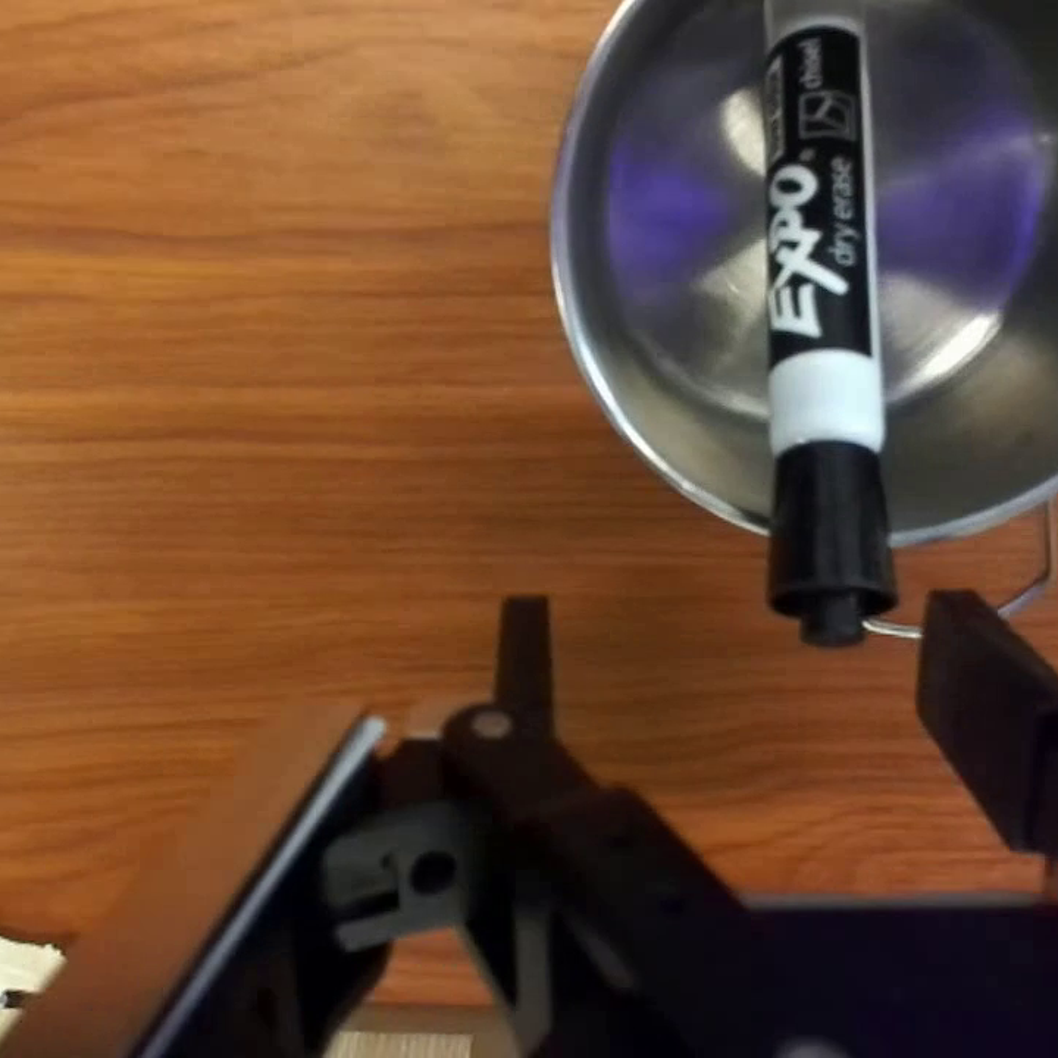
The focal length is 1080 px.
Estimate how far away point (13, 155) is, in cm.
22.6
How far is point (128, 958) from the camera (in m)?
0.085
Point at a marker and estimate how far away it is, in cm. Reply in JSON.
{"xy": [828, 563], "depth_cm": 12.8}
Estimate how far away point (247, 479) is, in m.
0.247
